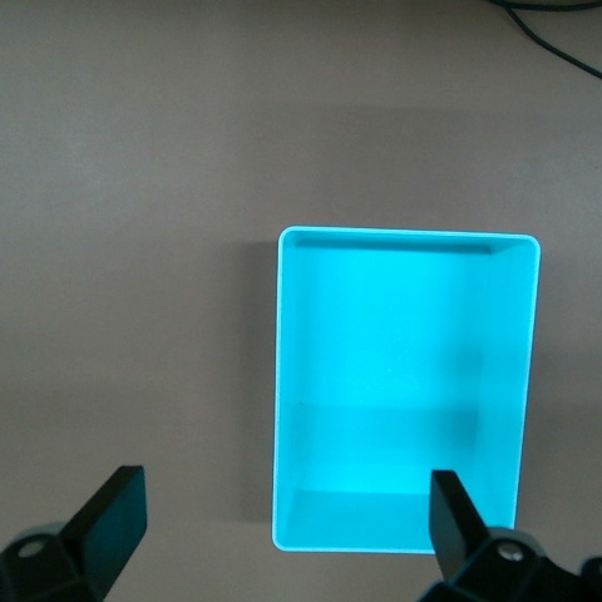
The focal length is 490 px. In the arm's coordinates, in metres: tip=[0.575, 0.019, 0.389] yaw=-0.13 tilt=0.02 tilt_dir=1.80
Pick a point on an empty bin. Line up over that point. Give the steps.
Empty bin: pixel (405, 389)
Where the gripper would land: (313, 320)
Offset right in the picture ≈ 0.107 m
Offset up in the picture ≈ -0.082 m
Picture right, in the arm's axes = (cos(yaw), sin(yaw)) = (cos(-0.13), sin(-0.13)) = (0.992, -0.130)
Picture up, in the arm's axes = (-sin(yaw), cos(yaw)) = (0.130, 0.992)
Move = offset right * picture right + offset up * picture up = 0.107 * (0.992, -0.130) + (-0.082) * (0.130, 0.992) = (0.095, -0.095) m
Goal = tip + move = (0.575, 0.019) + (0.095, -0.095) = (0.670, -0.076) m
Distance to move = sqrt(0.095^2 + (-0.095)^2) = 0.134 m
Lined up already (within 0.02 m)? 0.134 >= 0.02, so no
